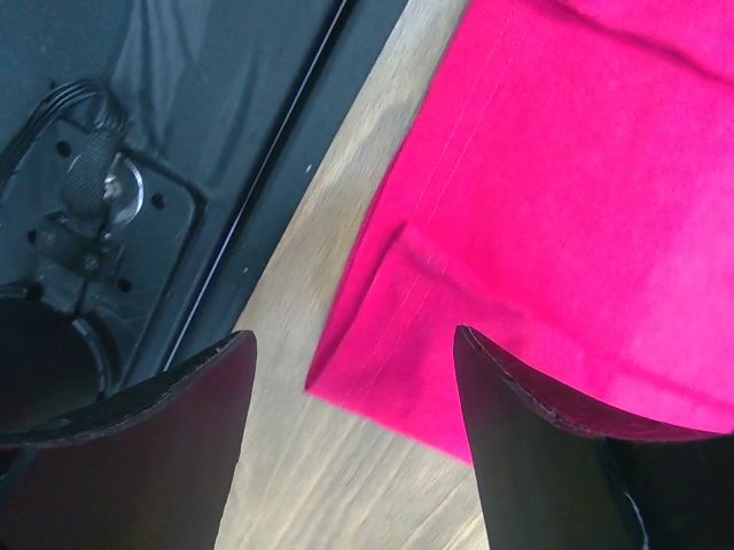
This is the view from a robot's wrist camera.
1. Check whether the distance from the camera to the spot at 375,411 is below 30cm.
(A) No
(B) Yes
B
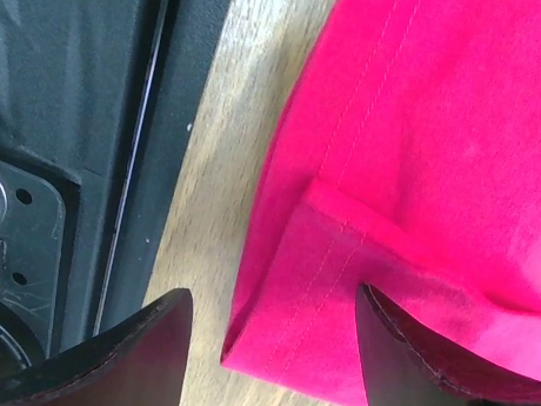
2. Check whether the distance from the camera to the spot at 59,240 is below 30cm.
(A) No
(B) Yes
B
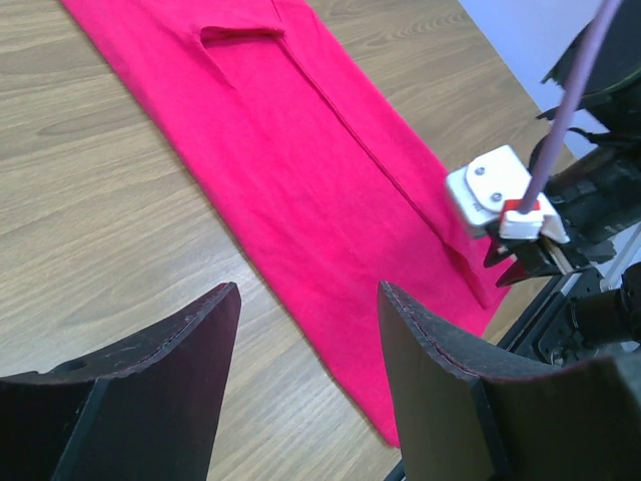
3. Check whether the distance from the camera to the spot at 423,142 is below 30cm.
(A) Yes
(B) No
B
